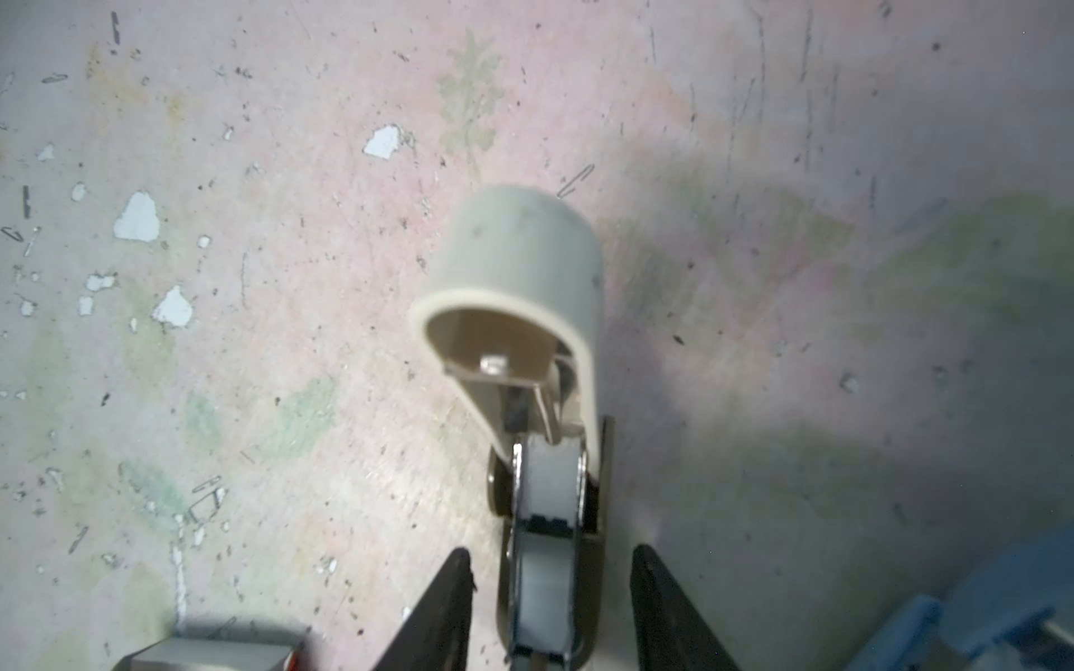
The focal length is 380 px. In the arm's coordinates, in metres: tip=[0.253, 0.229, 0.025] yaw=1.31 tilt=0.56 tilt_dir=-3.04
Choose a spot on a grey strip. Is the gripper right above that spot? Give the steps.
Grey strip: pixel (543, 586)
Going straight down, the gripper lands at: (541, 567)
Error right in the picture ≈ 0.001 m
Error up in the picture ≈ -0.001 m
Picture right, in the arm's axes = (cos(yaw), sin(yaw)) = (cos(1.31), sin(1.31)) = (0.258, 0.966)
Picture up, in the arm's axes = (-sin(yaw), cos(yaw)) = (-0.966, 0.258)
Move = error right × picture right + error up × picture up = 0.001 × (0.258, 0.966) + (-0.001) × (-0.966, 0.258) = (0.001, 0.001) m
Target = tip + move = (0.253, 0.229) + (0.001, 0.001) = (0.254, 0.230) m
Length of the move = √(0.001² + 0.001²) = 0.001 m
Lined up (within 0.02 m)? 0.001 < 0.02, so yes
